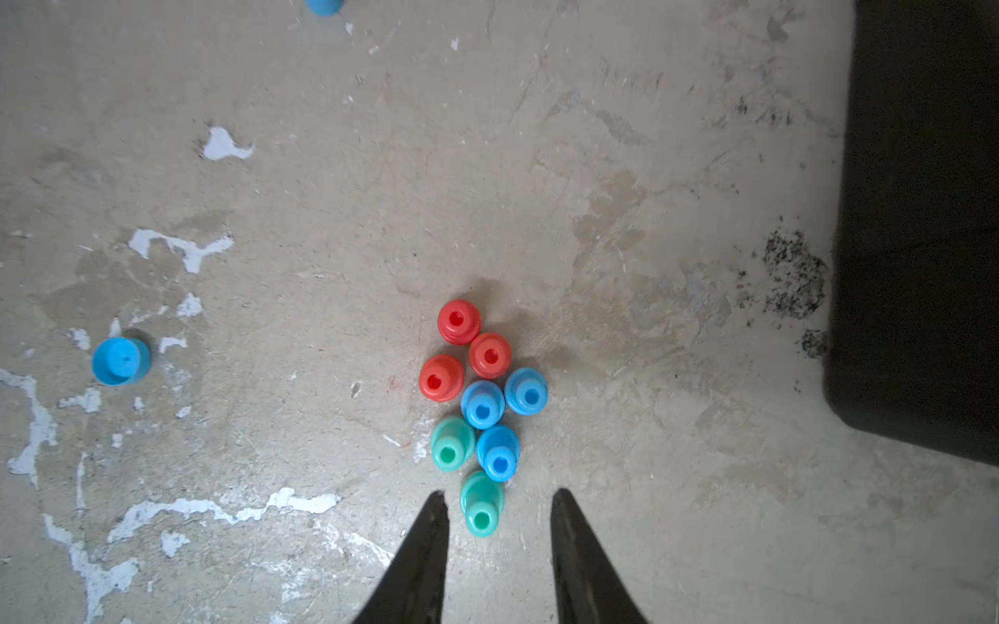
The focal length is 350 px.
Wiping the photo from its left edge toward its right edge, which gets reached sooner, the blue cap at (119, 362) or the red cap at (490, 354)? Answer: the blue cap
If the photo is flipped horizontally, on which side of the red cap at (490, 354) would the blue cap at (119, 362) appear: left or right? Answer: right
